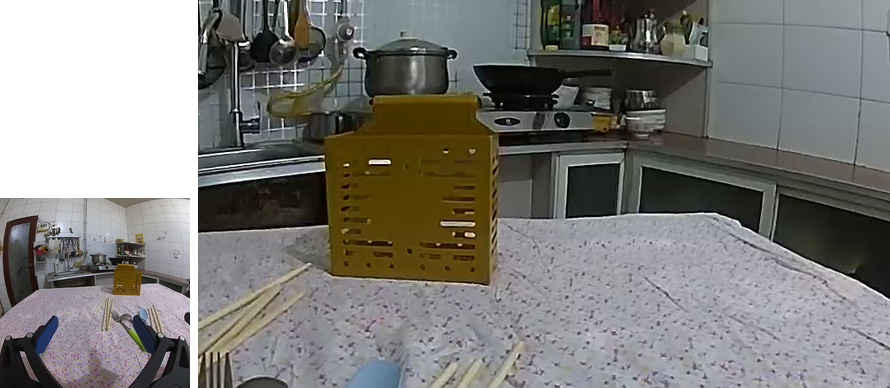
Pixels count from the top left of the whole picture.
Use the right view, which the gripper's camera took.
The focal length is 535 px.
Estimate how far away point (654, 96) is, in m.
2.12
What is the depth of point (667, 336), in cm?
36.3
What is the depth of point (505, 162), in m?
1.52
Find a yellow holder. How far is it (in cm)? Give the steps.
Location: (415, 191)
Endpoints: (327, 189), (496, 189)
Apparent span = 496 - 327 = 169 px
True span ≈ 15.3 cm
Distance from the camera = focal length · true span / apparent span = 535 · 15.3 / 169 = 48.4 cm
